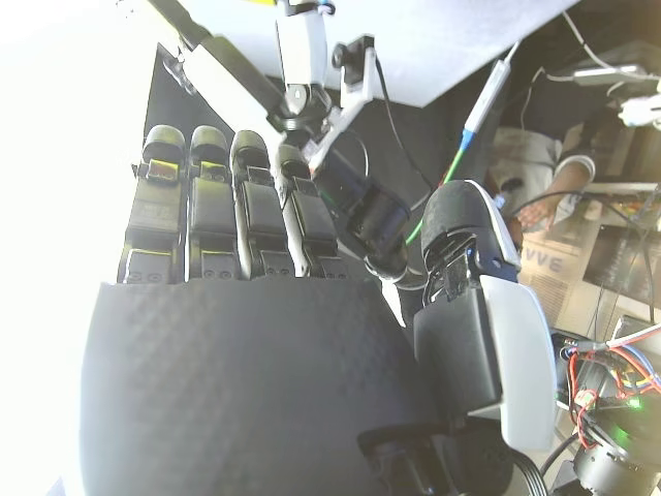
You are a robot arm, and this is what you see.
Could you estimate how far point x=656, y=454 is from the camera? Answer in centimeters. Looks like 25.4 centimeters.
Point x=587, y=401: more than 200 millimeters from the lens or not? yes
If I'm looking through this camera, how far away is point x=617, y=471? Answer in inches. That's 10.3 inches.
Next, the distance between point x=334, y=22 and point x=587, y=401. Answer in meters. Somewhere around 0.584 meters.
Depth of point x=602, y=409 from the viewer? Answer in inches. 11.5 inches from the camera.
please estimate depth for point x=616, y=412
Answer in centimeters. Point x=616, y=412 sits about 29.2 centimeters away.
